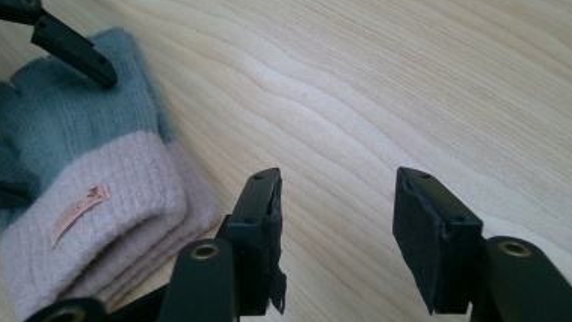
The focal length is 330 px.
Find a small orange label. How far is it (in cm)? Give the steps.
Pixel: (95, 195)
Endpoints: (50, 236), (106, 185)
Size in the image = √((106 - 50)² + (236 - 185)²) = 76 px
Real size ≈ 3.0 cm
Depth = focal length × real size / size in the image = 330 × 3.0 / 76 = 13.0 cm
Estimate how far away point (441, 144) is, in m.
0.169
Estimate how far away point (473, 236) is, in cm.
6.9
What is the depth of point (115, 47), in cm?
20.3
